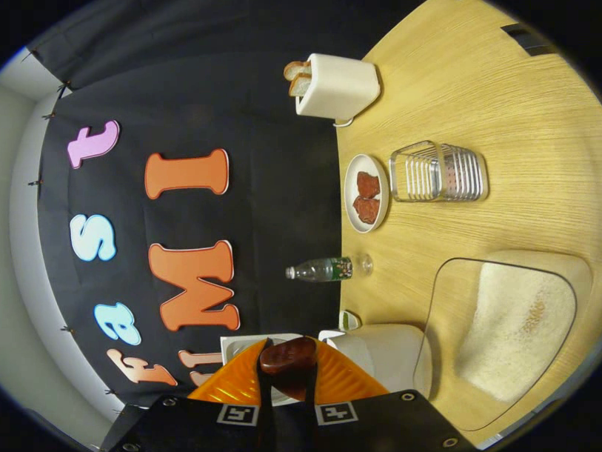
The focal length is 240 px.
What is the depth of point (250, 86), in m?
0.687
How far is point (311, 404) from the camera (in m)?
0.063
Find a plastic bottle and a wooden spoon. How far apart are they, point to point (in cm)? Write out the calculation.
Plastic bottle: pixel (319, 269), depth ≈ 57.0 cm
Wooden spoon: pixel (288, 355), depth ≈ 9.4 cm
Gap across the image ≈ 9.0 cm
Depth gap = 57.0 - 9.4 = 47.6 cm
Distance = sqrt(gap across the image^2 + depth gap^2) = sqrt(9.0^2 + 47.6^2) = 48.4 cm
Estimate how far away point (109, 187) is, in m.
0.686
